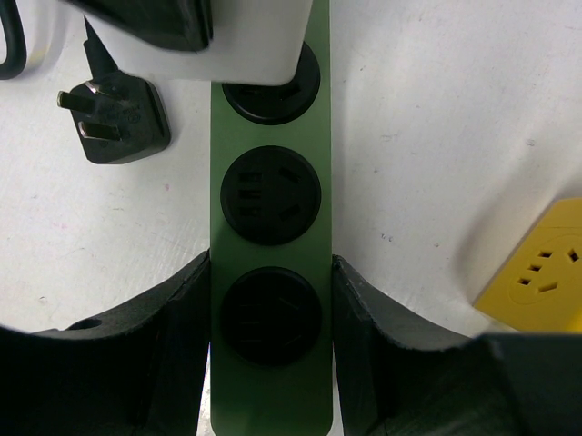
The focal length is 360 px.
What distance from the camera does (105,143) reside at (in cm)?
15.1

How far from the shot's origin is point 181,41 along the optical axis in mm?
71

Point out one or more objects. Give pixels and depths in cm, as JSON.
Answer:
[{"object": "black plug", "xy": [113, 118], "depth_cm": 15.0}, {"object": "yellow socket cube", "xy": [537, 272], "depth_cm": 12.7}, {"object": "white plug", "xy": [245, 45], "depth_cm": 8.4}, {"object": "green power strip", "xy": [271, 401], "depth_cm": 13.1}]

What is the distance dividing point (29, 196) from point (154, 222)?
0.07 meters

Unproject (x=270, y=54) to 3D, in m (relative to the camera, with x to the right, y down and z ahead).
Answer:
(-0.005, -0.041, 0.088)

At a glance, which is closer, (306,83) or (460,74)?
(306,83)

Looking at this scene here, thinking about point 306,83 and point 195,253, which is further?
point 195,253

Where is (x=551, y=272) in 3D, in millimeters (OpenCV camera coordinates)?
(89, 18, 119)

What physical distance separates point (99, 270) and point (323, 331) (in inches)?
4.38

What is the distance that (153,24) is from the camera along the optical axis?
0.220 ft

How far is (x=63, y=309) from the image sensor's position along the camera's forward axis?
170mm

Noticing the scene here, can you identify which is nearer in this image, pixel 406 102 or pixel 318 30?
pixel 318 30

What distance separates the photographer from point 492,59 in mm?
156

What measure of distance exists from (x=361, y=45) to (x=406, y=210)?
7.8 centimetres

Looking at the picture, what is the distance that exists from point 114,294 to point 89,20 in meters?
0.13

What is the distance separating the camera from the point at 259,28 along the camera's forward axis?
0.08 meters

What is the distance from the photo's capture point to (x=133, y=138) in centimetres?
15.0

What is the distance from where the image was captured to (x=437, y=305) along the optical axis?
154 millimetres
